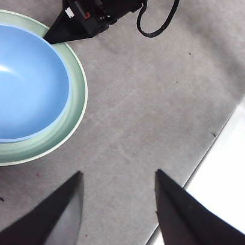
The plate at (81, 89) has a depth from the camera of 13.8 in.
To bring the tool in line with the plate at (81, 89), nudge it left.
